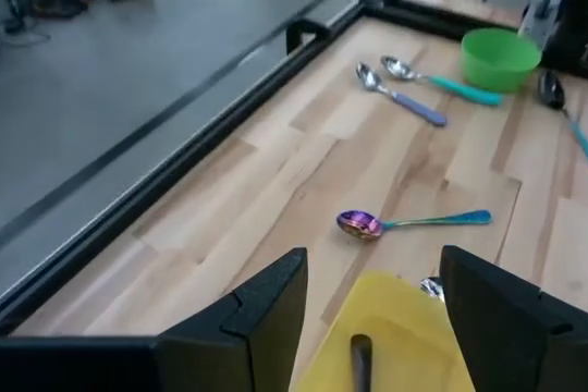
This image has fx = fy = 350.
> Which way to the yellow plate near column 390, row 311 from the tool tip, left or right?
right
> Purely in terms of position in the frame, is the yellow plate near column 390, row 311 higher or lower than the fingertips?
lower
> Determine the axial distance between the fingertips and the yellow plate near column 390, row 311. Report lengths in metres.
0.177
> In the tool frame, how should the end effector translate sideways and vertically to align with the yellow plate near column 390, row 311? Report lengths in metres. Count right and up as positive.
0.032, -0.156
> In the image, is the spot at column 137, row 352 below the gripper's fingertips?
yes
